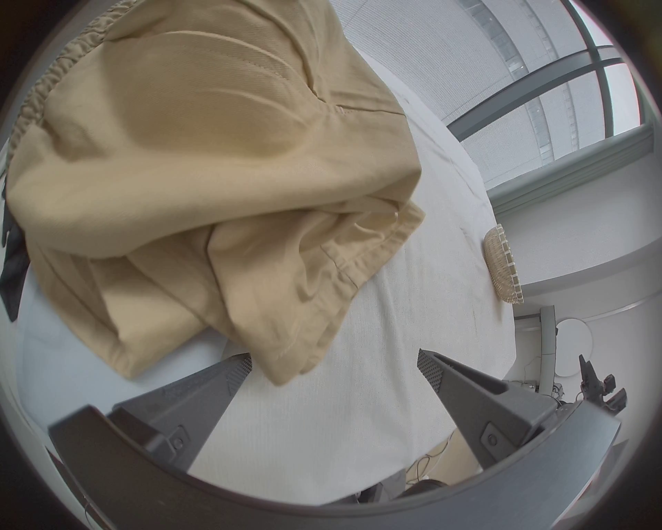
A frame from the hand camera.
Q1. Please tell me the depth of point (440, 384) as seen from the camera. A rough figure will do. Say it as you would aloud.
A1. seven centimetres

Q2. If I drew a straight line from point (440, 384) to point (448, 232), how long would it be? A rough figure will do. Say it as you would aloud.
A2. thirty-five centimetres

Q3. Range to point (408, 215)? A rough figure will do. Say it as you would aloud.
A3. nineteen centimetres

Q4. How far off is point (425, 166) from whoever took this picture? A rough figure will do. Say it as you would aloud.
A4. thirty-five centimetres

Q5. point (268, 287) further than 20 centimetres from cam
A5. no

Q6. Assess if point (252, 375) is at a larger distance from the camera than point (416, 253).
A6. no

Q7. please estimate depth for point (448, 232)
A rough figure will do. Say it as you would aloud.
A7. thirty-three centimetres

